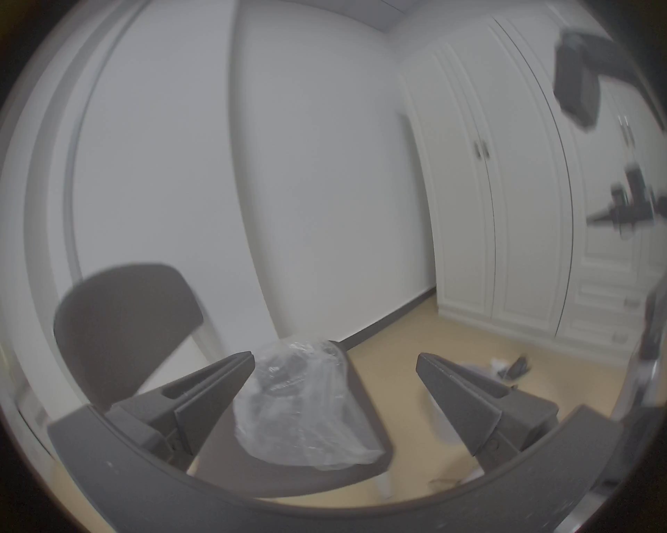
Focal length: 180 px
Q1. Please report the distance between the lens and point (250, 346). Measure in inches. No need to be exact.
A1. Its depth is about 21 in.

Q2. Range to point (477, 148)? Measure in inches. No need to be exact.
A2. 25 in, roughly.

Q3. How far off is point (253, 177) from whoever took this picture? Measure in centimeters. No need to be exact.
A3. 73 cm from the camera.

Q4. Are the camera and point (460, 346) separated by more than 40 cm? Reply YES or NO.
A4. YES

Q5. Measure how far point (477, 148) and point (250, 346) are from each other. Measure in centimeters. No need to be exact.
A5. approx 132 cm

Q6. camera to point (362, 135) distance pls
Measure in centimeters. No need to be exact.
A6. 96 cm.

